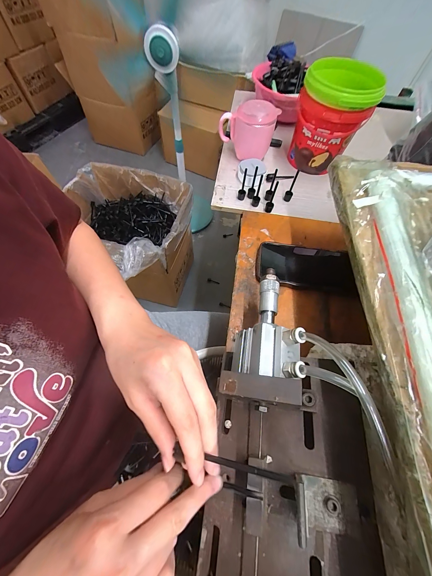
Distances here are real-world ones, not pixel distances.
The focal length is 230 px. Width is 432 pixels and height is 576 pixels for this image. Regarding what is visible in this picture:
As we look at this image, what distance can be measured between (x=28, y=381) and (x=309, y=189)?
1.750 feet

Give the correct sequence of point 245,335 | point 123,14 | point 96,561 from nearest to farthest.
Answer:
point 96,561
point 245,335
point 123,14

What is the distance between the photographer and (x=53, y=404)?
0.181m

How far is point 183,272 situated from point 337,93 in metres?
0.784

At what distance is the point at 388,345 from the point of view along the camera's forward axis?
0.182 meters

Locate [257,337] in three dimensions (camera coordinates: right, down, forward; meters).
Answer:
(0.042, 0.050, 0.231)

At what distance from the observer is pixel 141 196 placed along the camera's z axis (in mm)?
977

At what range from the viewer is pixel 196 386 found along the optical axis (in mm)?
171

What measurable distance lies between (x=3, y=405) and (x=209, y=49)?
183.2 cm

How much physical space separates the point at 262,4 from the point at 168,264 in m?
1.383

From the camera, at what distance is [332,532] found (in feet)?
0.619

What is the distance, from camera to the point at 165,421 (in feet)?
0.596

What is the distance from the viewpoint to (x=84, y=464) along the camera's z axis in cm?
24.1

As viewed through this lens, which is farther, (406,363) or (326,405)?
(326,405)

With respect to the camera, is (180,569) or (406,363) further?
(180,569)

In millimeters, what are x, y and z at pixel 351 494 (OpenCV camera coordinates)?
(116, 176, 196)

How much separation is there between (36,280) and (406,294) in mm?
295

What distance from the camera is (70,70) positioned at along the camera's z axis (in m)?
1.358

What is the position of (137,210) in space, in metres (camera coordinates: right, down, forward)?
(-0.303, -0.301, 0.888)

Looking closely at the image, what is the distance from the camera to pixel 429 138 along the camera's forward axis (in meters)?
0.335

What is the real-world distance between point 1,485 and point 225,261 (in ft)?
3.719

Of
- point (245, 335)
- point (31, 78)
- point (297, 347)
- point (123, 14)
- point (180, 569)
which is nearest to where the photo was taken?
point (297, 347)

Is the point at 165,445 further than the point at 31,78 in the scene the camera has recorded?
No
